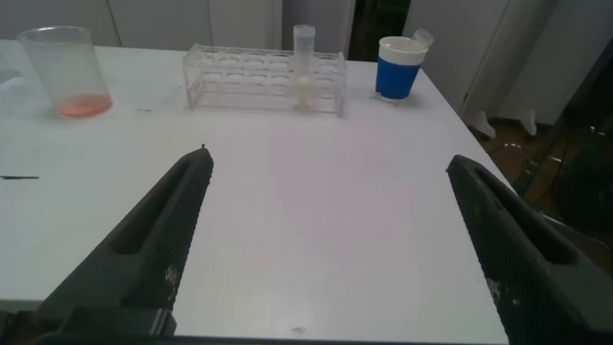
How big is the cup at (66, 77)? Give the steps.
True span ≈ 12.1 cm
Endpoints: (51, 27), (79, 117)
Span in pixels = √((79 − 51)² + (117 − 27)²) = 94 px
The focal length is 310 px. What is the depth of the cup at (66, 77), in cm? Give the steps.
Depth = focal length × true span ÷ span in pixels = 310 × 12.1 ÷ 94 = 39.9 cm
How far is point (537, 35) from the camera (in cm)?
160.3
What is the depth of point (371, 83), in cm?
58.7
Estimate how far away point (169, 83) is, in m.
0.540
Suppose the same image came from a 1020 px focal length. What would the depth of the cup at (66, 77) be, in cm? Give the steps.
Depth = focal length × true span ÷ span in pixels = 1020 × 12.1 ÷ 94 = 131.3 cm
